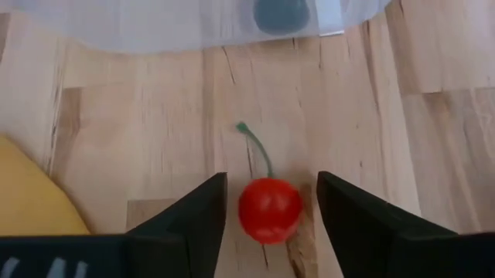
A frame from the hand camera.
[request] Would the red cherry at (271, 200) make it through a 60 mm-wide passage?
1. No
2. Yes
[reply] 2
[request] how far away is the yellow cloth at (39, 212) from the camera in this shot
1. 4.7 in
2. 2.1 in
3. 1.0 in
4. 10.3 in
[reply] 1
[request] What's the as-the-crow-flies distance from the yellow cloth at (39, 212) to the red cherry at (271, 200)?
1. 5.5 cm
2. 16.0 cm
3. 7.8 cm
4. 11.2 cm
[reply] 4
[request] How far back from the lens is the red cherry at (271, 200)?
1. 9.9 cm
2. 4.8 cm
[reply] 1
